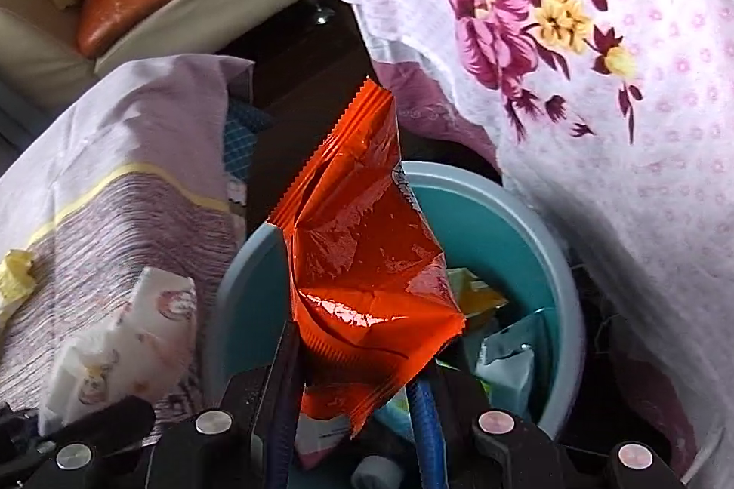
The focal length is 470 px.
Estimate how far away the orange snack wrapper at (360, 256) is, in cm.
12.5
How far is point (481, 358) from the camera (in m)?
0.285
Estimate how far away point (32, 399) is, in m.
0.268
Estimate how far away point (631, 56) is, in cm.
16.7
